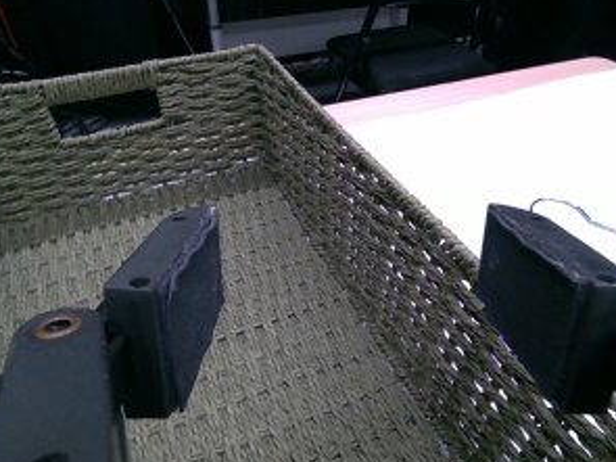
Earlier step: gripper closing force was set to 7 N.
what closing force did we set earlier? The closing force was set to 7 N.
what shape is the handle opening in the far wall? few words Roughly a rectangle
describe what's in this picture Two dark gripper fingers are positioned over the side of an empty olive-colored woven basket, with a white surface to the right and a dark background.
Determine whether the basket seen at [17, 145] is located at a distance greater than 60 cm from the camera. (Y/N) N
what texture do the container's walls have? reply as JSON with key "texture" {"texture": "woven"}
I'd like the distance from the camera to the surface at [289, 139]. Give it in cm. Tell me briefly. Maybe 35.5 cm.
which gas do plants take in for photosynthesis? Plants take in carbon dioxide for photosynthesis.
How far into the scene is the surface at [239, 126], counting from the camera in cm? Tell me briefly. Somewhere near 41.2 cm.
